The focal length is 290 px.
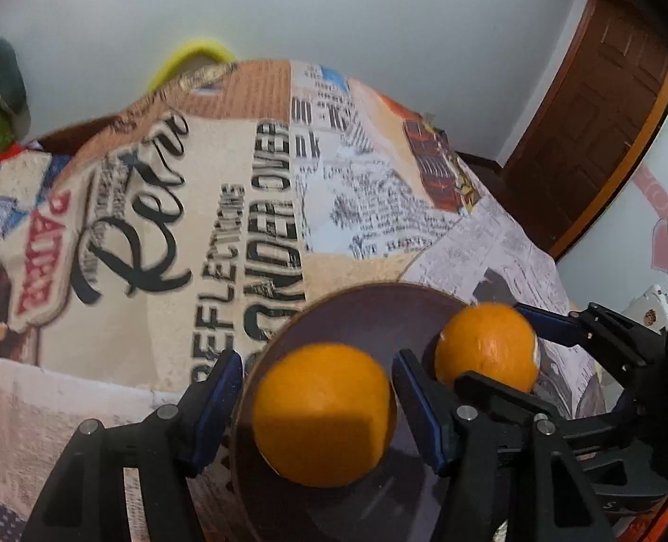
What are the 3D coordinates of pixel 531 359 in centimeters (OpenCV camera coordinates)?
(10.5, 4.5, 12.2)

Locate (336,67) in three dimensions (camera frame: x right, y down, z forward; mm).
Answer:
(23, -963, 1127)

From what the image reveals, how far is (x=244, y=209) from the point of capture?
249mm

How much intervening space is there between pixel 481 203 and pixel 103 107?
1.44 m

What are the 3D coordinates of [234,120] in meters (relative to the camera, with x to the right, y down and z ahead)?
(-0.123, -0.193, 0.317)

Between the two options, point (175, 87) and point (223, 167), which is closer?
point (223, 167)

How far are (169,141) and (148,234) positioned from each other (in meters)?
0.13

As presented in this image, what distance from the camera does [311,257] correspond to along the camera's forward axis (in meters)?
0.22

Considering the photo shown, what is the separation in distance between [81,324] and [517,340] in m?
0.24

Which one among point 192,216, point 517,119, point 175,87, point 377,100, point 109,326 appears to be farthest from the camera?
point 517,119

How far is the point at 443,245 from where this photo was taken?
0.829ft

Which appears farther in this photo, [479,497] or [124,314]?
[124,314]

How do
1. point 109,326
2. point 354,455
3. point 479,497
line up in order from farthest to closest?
point 109,326, point 354,455, point 479,497

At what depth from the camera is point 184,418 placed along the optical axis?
0.07 metres

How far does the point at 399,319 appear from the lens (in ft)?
0.55

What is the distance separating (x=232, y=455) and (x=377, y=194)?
262 mm

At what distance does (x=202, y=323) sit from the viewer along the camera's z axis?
149 millimetres

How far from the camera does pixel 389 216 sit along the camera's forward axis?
0.873 feet

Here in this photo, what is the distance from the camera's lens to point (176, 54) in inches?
31.21

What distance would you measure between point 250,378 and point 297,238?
133mm

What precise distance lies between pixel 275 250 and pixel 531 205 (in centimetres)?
218.0

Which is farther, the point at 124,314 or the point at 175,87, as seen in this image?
the point at 175,87

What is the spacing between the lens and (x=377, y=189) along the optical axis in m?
0.30
